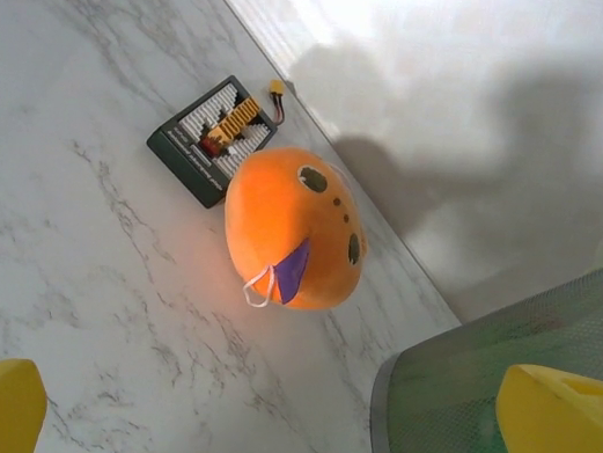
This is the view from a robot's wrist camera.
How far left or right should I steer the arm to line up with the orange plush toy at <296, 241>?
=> Right: 15 mm
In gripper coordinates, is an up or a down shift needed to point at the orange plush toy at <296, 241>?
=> Down
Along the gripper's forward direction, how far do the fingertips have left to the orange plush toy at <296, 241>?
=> Approximately 172 mm
